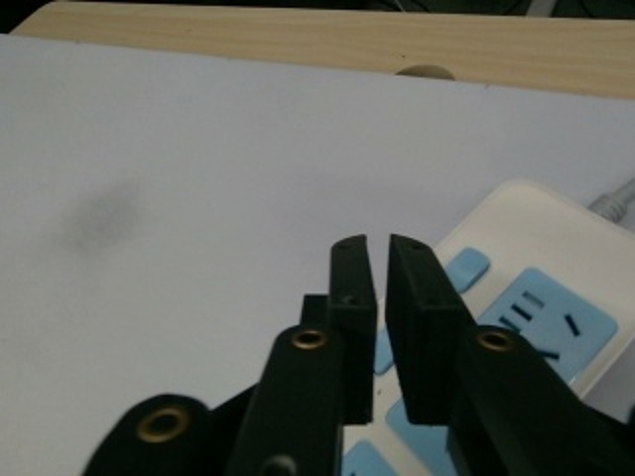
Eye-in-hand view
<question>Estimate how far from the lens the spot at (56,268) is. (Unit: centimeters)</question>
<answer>26.8</answer>
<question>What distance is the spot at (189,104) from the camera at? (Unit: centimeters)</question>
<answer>32.0</answer>
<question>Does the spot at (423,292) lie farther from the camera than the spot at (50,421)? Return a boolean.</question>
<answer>False</answer>
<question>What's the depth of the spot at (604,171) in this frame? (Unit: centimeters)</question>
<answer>19.6</answer>
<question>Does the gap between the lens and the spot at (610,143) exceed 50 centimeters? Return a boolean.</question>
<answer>False</answer>
